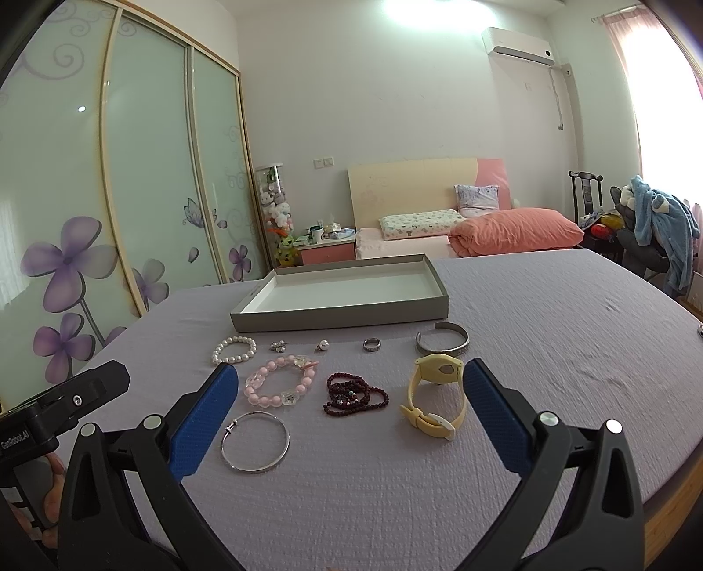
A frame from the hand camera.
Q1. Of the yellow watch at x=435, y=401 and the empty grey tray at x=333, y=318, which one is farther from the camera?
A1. The empty grey tray.

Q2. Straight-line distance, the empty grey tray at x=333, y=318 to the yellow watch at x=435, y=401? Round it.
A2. 0.18 m.

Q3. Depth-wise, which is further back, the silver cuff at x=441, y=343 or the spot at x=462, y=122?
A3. The spot at x=462, y=122.

